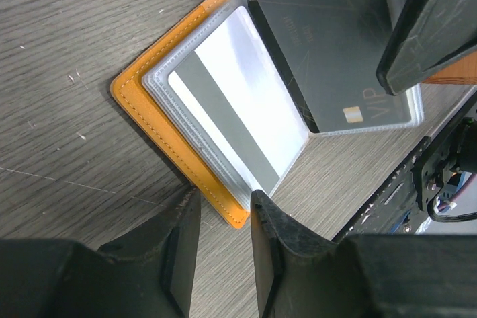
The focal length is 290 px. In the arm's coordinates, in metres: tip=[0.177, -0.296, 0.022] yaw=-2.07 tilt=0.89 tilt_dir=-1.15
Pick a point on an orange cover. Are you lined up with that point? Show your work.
Orange cover: pixel (130, 94)
Spot straight below the gripper: (218, 191)
Error right in the image ≈ -0.043 m
Error up in the image ≈ 0.049 m
Image right, in the arm's axes = (cos(yaw), sin(yaw)) = (cos(-2.07), sin(-2.07)) = (-0.479, -0.878)
Image up, in the arm's axes = (-sin(yaw), cos(yaw)) = (0.878, -0.479)
Move = error right × image right + error up × image up = -0.043 × (-0.479, -0.878) + 0.049 × (0.878, -0.479) = (0.064, 0.014) m
Goal = tip + move = (0.177, -0.296) + (0.064, 0.014) = (0.241, -0.282) m
Length of the move = √(0.064² + 0.014²) = 0.066 m
Lined up (within 0.02 m)? 0.066 ≥ 0.02, so no
